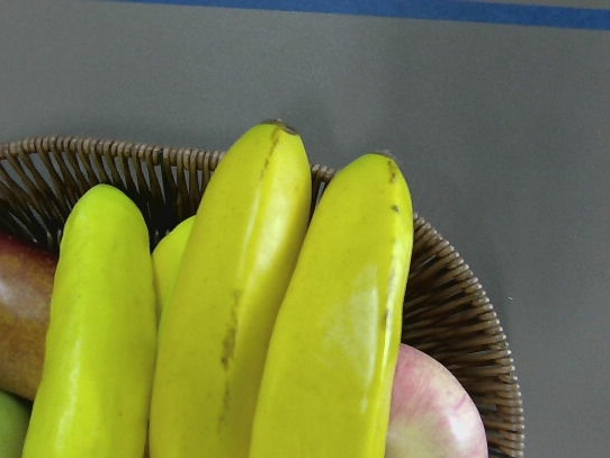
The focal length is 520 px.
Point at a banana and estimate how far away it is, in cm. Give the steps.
Location: (323, 400)
Endpoints: (270, 341), (395, 358)
Size in pixels = √((395 − 270)² + (358 − 341)²) = 126 px
Actual size ≈ 3.7 cm
Distance = focal length × actual size / size in pixels = 520 × 3.7 / 126 = 15.3 cm
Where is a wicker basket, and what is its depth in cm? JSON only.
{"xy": [20, 186], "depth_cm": 25.5}
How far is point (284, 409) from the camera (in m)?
0.149
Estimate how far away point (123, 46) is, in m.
0.279
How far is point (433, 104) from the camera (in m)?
0.260
